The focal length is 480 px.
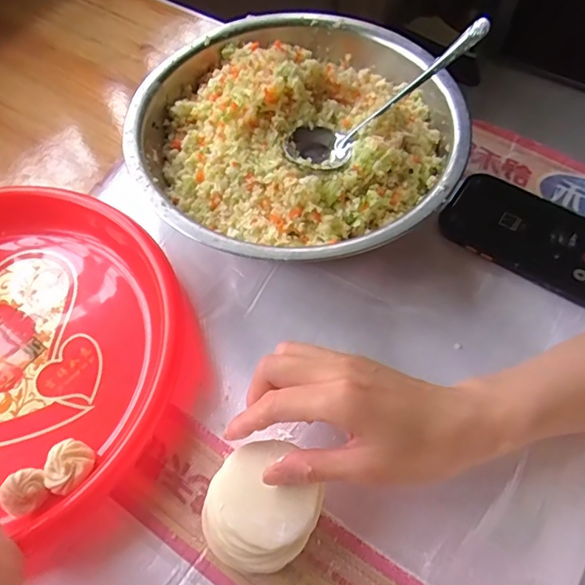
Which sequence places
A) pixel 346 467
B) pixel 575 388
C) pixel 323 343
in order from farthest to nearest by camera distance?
pixel 323 343, pixel 575 388, pixel 346 467

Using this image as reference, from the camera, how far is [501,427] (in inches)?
10.95

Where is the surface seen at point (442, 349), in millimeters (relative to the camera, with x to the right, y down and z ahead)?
(117, 44, 373)

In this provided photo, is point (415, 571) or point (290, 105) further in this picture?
point (290, 105)

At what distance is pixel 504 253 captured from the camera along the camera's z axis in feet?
1.353

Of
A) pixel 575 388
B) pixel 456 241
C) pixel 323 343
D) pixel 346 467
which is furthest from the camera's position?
pixel 456 241

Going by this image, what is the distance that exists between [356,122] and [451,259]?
0.144 meters

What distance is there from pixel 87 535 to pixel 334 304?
0.794ft

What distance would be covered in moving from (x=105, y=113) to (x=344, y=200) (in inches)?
12.40

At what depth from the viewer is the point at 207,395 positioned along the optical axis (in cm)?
36.2

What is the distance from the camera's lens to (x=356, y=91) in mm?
410

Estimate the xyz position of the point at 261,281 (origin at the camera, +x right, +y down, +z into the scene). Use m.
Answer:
(-0.026, -0.010, 0.407)

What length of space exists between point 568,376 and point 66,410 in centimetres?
34.6

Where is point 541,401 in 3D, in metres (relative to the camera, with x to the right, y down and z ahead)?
(0.150, 0.066, 0.289)

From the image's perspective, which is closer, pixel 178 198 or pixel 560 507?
pixel 560 507

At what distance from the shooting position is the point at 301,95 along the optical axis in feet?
1.266

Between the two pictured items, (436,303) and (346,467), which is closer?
(346,467)

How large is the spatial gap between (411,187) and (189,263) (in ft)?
0.646

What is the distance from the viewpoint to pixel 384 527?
1.029 feet

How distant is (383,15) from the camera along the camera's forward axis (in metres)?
2.052

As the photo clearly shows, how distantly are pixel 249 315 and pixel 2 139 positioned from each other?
34.1 centimetres

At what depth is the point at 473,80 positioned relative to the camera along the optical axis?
5.446 ft

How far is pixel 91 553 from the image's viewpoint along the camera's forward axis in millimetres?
310
